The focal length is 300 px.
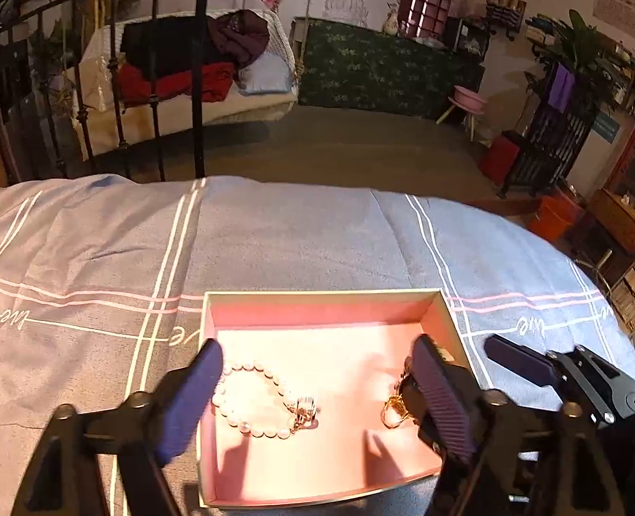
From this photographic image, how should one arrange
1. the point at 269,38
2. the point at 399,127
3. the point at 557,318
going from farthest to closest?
the point at 399,127
the point at 269,38
the point at 557,318

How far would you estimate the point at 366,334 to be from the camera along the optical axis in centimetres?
25.6

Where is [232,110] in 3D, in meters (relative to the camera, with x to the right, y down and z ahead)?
(-0.371, -0.641, 1.137)

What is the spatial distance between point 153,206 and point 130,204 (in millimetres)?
45

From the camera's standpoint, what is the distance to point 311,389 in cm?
21.4

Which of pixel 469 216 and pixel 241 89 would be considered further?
pixel 241 89

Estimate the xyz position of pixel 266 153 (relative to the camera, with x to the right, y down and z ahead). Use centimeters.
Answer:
(-27.4, -56.0, 150.4)

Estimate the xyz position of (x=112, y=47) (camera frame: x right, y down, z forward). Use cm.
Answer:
(-51.8, -53.4, 46.4)

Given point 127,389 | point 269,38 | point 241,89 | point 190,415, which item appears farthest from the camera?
point 269,38

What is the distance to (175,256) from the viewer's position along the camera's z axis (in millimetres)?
292

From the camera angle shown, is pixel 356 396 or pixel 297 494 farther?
pixel 356 396

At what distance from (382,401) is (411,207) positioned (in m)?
0.28

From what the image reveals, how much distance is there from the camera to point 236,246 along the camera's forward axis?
0.31 meters

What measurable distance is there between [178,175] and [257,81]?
22.50 inches

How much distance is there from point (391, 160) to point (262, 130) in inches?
31.98

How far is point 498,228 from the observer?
0.41 metres

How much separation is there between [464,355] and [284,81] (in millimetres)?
1374

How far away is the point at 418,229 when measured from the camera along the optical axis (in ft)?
1.22

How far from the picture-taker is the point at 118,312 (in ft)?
0.77

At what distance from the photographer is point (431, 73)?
7.085 feet

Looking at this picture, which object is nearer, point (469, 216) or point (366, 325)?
point (366, 325)

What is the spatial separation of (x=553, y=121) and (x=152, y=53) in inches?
81.46

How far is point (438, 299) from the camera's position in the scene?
24.4cm
